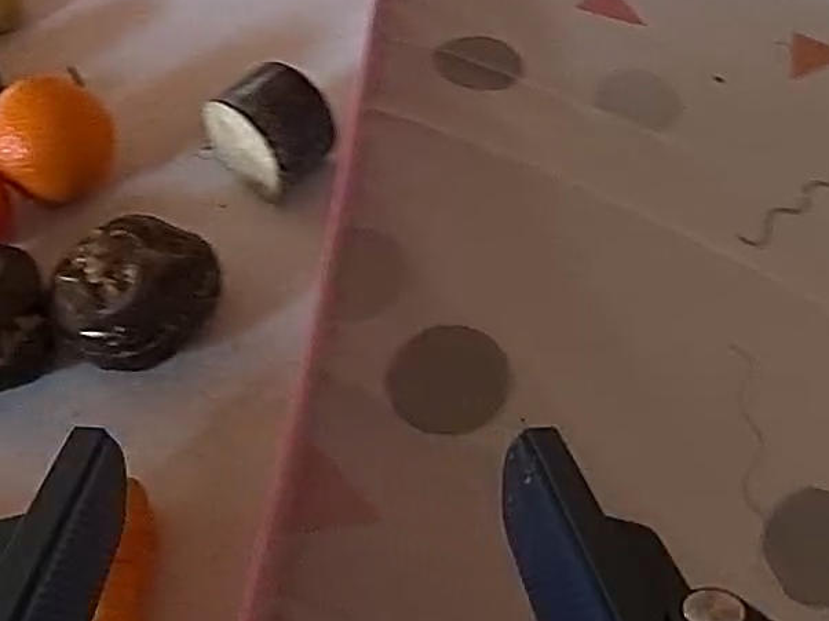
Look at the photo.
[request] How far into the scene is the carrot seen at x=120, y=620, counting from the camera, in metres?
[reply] 0.157 metres.
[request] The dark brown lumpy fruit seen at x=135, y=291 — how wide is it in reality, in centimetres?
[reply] 4.1 centimetres.
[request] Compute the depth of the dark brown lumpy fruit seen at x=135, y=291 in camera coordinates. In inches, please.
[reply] 7.9 inches.
